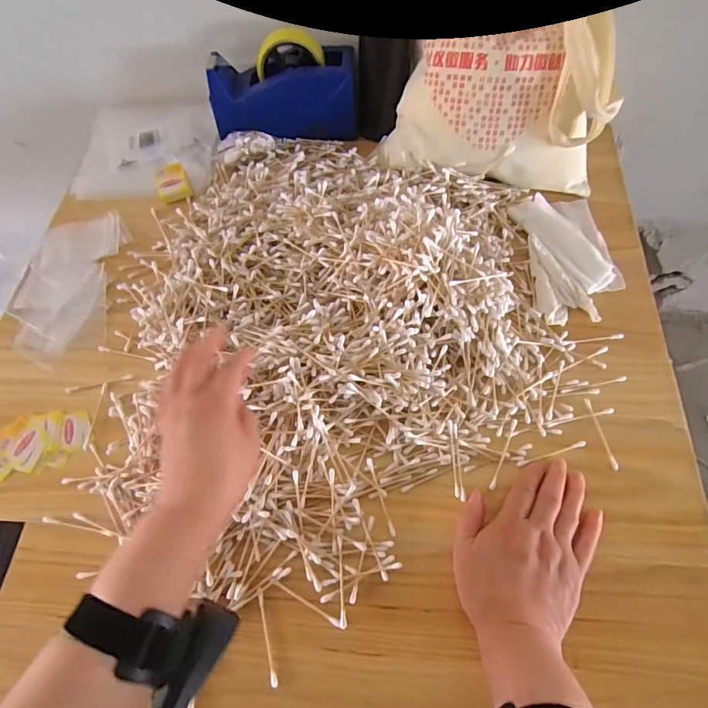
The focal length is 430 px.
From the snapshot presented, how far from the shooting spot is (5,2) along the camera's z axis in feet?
3.83

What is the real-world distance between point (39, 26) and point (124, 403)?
53.93 inches

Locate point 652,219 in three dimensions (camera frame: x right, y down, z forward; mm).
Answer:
(567, -255, 822)

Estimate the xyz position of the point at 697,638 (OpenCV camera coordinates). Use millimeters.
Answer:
(288, 238, 363)

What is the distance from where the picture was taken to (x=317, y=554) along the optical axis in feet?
1.27

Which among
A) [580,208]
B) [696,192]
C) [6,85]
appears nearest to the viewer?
[580,208]

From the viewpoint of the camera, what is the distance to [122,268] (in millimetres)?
561

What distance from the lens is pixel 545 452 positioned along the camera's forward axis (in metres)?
0.43

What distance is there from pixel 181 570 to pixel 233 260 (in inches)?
14.23

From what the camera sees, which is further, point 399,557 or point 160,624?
point 399,557

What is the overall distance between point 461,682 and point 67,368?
51.1cm

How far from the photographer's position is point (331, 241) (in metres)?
0.49

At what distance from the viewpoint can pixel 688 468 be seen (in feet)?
1.39

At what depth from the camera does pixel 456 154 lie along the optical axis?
0.54 metres

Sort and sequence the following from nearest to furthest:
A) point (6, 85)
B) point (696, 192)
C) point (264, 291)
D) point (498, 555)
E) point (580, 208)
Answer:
point (498, 555) < point (264, 291) < point (580, 208) < point (696, 192) < point (6, 85)

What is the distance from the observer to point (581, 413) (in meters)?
0.45

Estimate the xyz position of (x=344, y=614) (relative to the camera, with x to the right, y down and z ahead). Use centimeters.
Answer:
(-0.8, 22.3, 37.1)

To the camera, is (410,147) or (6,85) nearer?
(410,147)

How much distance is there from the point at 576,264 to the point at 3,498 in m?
0.68

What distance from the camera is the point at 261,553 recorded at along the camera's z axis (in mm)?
397

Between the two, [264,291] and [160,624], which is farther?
[264,291]

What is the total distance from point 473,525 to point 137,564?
0.27 metres

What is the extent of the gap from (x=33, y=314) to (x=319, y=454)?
0.41 m
